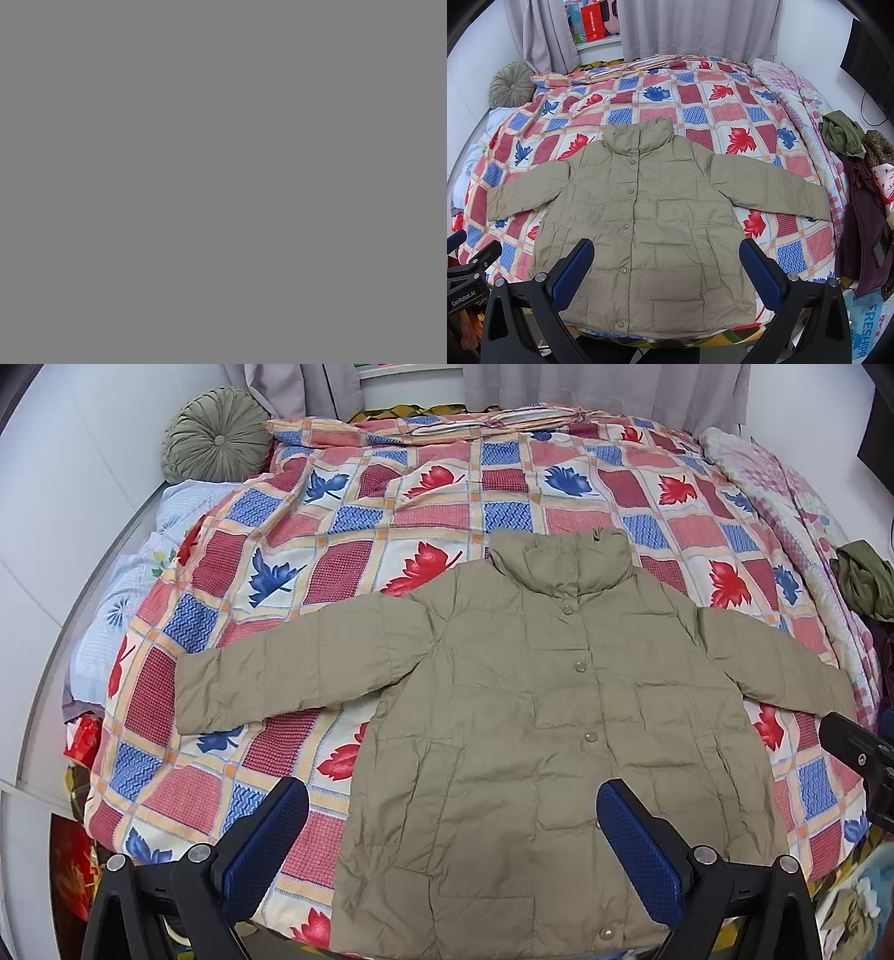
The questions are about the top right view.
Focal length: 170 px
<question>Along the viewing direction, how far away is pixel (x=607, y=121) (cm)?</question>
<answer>Somewhere near 60.7 cm.</answer>
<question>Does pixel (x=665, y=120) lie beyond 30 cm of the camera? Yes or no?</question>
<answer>yes</answer>
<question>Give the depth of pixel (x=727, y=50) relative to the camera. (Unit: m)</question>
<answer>About 0.820 m from the camera.</answer>
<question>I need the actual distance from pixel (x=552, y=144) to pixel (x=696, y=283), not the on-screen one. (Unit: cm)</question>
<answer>Best guess: 69.2 cm.</answer>
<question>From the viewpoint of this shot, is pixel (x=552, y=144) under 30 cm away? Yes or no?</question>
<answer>no</answer>
